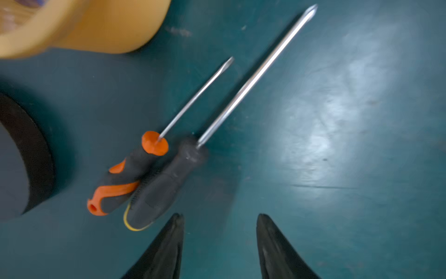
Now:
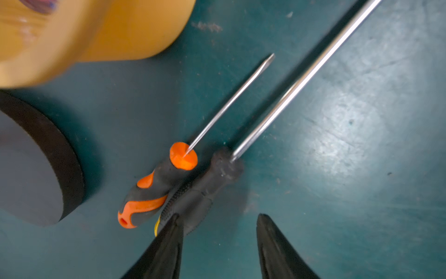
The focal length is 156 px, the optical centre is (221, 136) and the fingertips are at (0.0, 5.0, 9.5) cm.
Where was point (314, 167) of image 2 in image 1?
[267, 155]
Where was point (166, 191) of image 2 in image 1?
[138, 177]
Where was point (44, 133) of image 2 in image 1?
[15, 120]
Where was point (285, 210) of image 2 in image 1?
[246, 195]
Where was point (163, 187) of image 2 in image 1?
[134, 172]
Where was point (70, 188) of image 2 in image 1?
[38, 177]
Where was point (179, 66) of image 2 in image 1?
[153, 63]
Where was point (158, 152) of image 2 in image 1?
[131, 143]
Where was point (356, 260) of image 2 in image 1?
[306, 240]
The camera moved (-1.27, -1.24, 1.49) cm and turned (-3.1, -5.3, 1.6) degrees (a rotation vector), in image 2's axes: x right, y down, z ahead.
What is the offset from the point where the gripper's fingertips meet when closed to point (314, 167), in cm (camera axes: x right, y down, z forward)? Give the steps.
Match in image 1: (267, 155)
Lens distortion: small
Without the rotation = (267, 155) rotated by (3.1, 5.3, -1.6) degrees = (283, 145)
Shift in x = 283 - 314 = -31 px
Pixels from centre = 283 - 221 = 62 px
Depth = (focal length * move right - pixels from centre * move ahead) / shift = (156 * (-1.27) - 62 * 1.49) / (-31) = (-198.12 - 92.38) / (-31) = -290.5 / (-31) = 9.4 cm
Right of the camera ~ 5.6 cm
Down from the camera ~ 1.7 cm
From the fingertips = (right, down, depth) - fingertips = (5.6, 1.7, 9.4) - (0.0, 5.0, 9.5) = (5.6, -3.3, -0.1) cm
Would closing now pinch that exact spot? no
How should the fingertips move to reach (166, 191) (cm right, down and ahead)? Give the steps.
Match in image 1: (138, 177)
Lens distortion: small
Without the rotation = (138, 177) rotated by (3.1, 5.3, -1.6) degrees = (158, 169)
Shift in y = 169 - 191 = -22 px
Pixels from centre = 169 - 136 = 33 px
Depth = (focal length * move down - pixels from centre * move ahead) / shift = (156 * (-1.24) - 33 * 1.49) / (-22) = (-193.44 - 49.17) / (-22) = -242.61 / (-22) = 11.0 cm
Right of the camera ~ -3.8 cm
Down from the camera ~ 3.7 cm
From the fingertips = (right, down, depth) - fingertips = (-3.8, 3.7, 11.0) - (0.0, 5.0, 9.5) = (-3.8, -1.3, 1.5) cm
Would closing now pinch that exact spot? no
